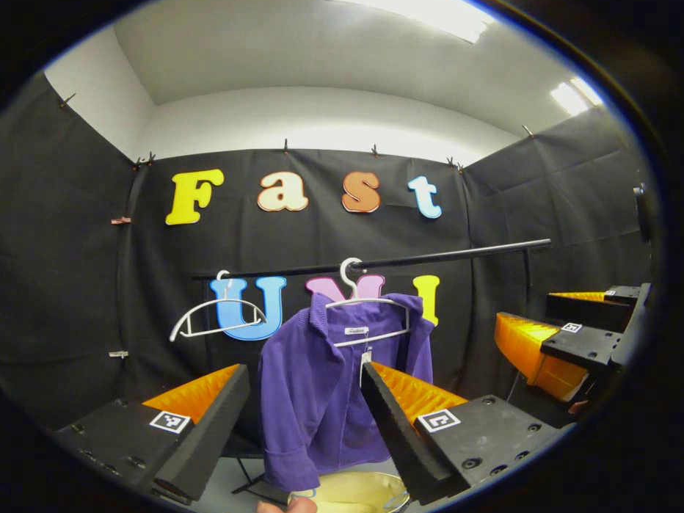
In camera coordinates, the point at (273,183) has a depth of 101.9cm.
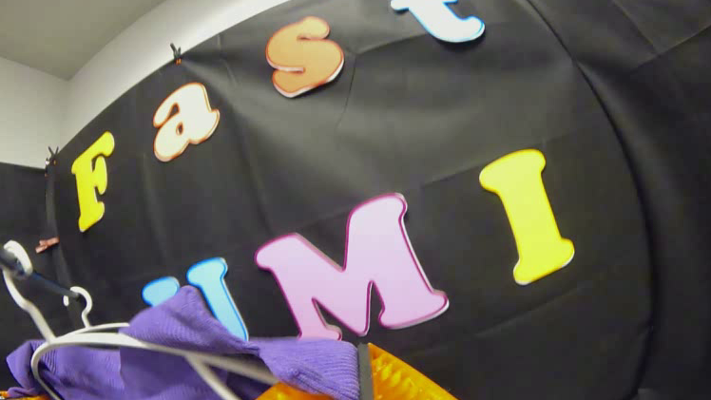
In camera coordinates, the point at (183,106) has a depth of 72.8cm.
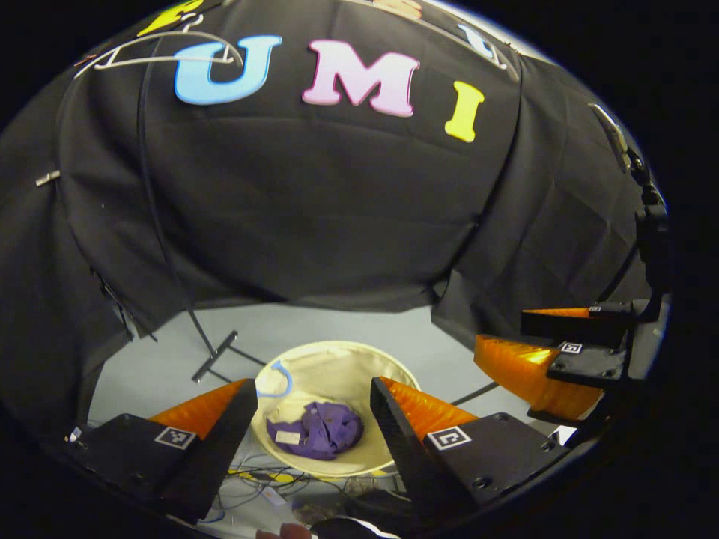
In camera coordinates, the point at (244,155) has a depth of 53.7cm.
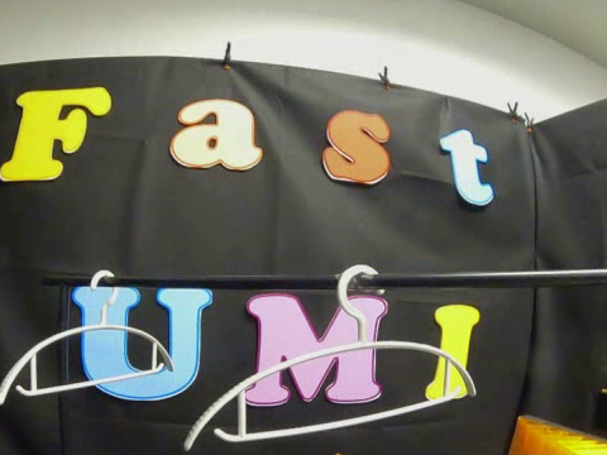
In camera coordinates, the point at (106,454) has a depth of 70.9cm.
